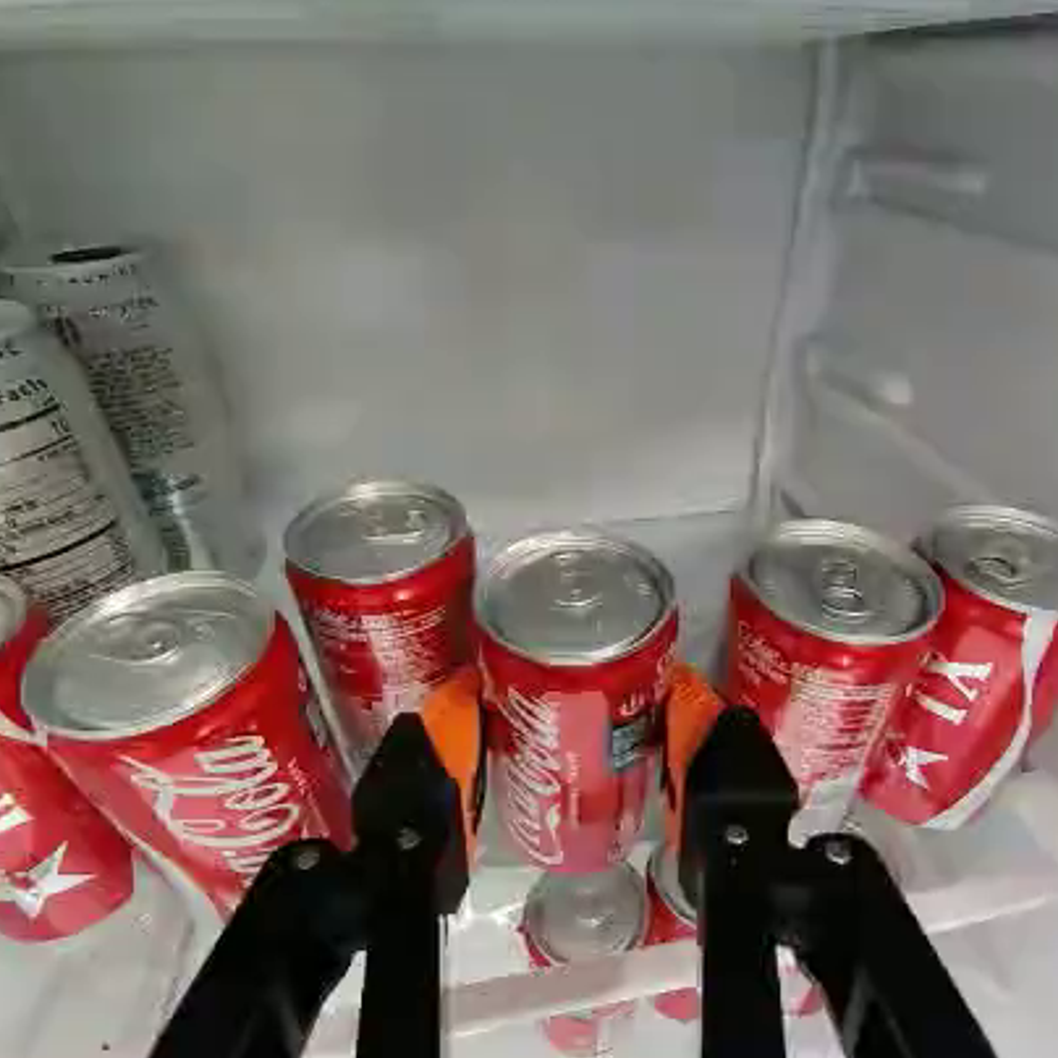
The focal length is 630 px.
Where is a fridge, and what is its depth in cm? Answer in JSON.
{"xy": [674, 242], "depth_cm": 32.7}
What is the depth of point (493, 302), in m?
0.327
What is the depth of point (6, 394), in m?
0.165
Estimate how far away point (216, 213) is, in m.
0.280
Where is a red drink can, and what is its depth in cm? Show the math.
Location: (577, 608)
Edges: (485, 703), (663, 703)
Size in the image = 663 - 485 = 178 px
True size ≈ 4.6 cm
Distance from the camera = focal length · true size / size in the image = 630 · 4.6 / 178 = 16.3 cm
